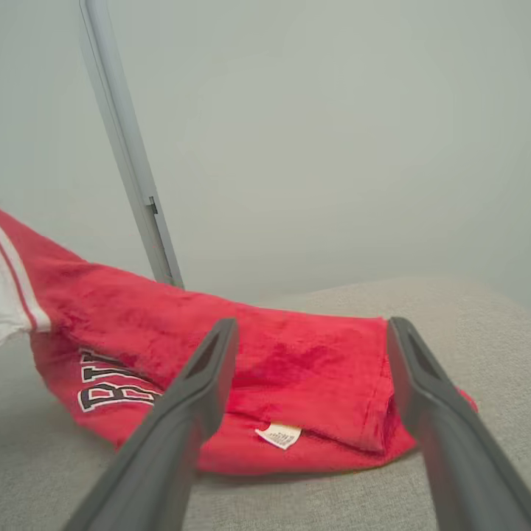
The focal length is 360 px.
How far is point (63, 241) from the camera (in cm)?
73.1
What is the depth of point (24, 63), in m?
0.61
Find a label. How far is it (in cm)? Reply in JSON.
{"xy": [281, 436], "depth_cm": 25.2}
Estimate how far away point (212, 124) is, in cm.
68.9
